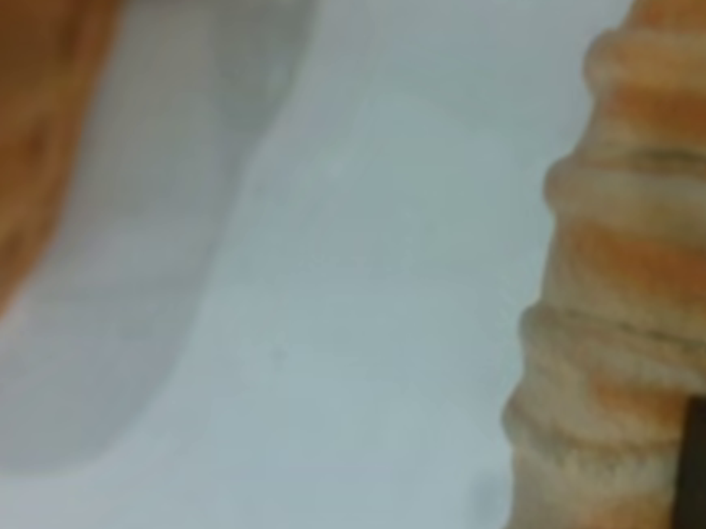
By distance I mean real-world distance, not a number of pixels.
- How far is the spot at (129,484) located from the spot at (387,271)?
- Around 6.6 cm.
- Estimate the depth separation of the spot at (362,125) relative to the spot at (661,185).
- Around 5.2 cm.
- Need depth of the spot at (129,484) from the camera.
- Around 19.2 cm.
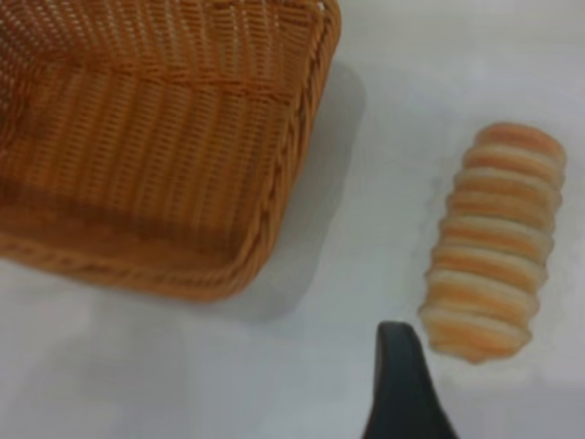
- How far is the basket at (164,145) located from the bread at (494,242)?
- Around 24.6 cm.
- Estimate the depth separation of the spot at (540,42) relative to the bread at (494,242).
- Around 8.4 cm.
- Need depth of the spot at (236,98) from the camera.
- Around 42.1 cm.
